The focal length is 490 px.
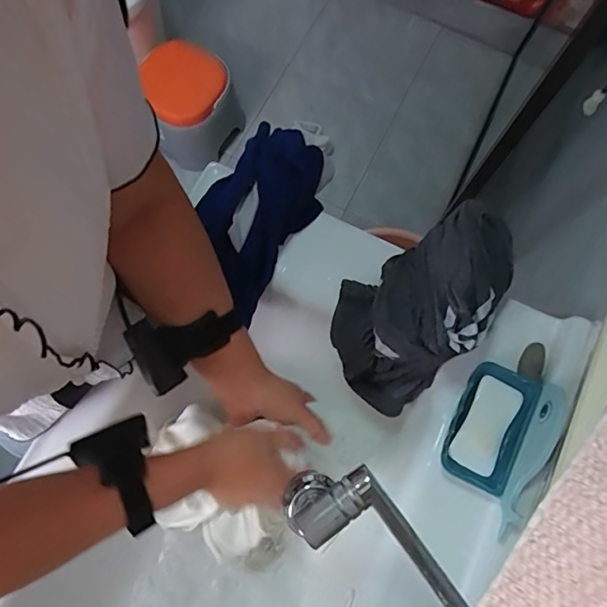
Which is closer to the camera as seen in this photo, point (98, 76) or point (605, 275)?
point (98, 76)

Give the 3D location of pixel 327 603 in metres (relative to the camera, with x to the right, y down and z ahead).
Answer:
(0.030, 0.374, 0.612)

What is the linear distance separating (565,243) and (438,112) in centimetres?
59.9

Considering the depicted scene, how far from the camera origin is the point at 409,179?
1.54 m

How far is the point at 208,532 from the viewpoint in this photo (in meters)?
0.64

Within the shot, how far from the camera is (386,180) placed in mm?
1566

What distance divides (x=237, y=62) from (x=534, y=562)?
5.479 feet

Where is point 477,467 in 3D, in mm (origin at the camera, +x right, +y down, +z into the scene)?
(189, 177, 531)

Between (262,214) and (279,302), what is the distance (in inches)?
4.66

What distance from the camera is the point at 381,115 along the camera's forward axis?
1.52 m

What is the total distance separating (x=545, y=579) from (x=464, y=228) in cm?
40.1

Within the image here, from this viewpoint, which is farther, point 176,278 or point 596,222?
point 596,222

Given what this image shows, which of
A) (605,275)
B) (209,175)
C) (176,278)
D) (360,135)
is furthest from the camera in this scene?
(360,135)

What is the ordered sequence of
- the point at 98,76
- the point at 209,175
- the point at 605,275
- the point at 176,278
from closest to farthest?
1. the point at 98,76
2. the point at 176,278
3. the point at 209,175
4. the point at 605,275

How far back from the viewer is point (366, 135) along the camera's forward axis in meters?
1.48

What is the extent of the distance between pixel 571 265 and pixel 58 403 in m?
1.07

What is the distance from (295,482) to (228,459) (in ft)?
0.29

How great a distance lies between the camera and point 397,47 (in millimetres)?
1568

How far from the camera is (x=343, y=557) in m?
0.61

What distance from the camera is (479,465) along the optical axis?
532mm

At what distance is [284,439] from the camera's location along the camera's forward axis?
0.51 m

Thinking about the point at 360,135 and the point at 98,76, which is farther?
the point at 360,135

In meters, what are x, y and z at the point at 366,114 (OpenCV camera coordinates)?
(0.195, -0.584, 1.514)
